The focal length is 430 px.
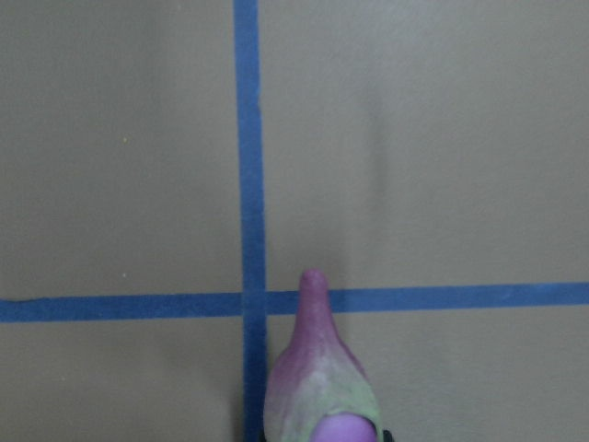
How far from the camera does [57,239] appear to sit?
0.184m

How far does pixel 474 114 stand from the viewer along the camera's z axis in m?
0.195

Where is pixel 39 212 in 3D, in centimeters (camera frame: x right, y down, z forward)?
(-11.0, -0.5, 18.3)

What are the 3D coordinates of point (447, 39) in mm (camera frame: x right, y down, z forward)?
(69, -83, 193)

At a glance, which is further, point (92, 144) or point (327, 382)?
point (92, 144)

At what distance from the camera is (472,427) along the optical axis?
7.83 inches

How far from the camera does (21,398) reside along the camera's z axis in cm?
18.4

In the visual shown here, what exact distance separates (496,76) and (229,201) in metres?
0.134

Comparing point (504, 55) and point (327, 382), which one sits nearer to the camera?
point (327, 382)

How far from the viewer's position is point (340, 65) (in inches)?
7.50

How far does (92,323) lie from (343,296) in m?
0.111

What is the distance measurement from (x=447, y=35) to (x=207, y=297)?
6.30 inches

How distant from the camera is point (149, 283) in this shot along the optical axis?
0.613 ft

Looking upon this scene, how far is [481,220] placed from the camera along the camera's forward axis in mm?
197

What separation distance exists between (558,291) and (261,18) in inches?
7.27

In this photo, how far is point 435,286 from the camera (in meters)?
0.196

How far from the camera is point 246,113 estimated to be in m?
0.188

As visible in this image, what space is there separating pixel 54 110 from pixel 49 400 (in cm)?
12.6

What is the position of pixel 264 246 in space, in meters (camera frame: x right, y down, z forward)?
(-0.013, 0.010, 0.190)

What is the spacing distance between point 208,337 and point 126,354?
36mm
